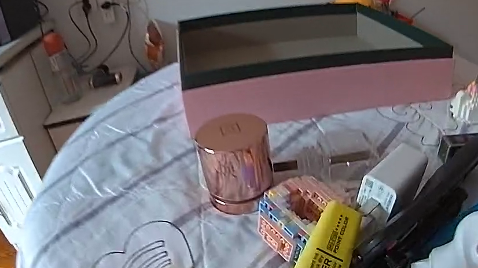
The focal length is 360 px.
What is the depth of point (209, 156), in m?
0.21
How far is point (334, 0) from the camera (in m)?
1.31
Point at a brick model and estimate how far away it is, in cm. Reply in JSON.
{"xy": [288, 221], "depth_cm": 18.7}
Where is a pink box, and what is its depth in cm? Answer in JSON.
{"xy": [316, 82], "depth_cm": 29.8}
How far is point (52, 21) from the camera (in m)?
1.27
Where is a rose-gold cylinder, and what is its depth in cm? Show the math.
Location: (232, 163)
Edges: (227, 114), (246, 212)
Size in pixels = sqrt((246 - 227)^2 + (212 - 114)^2) = 100 px
Real size: about 6.5 cm
Depth = focal length * real size / size in pixels = 360 * 6.5 / 100 = 23.4 cm
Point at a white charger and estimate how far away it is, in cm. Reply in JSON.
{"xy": [392, 181], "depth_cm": 18.0}
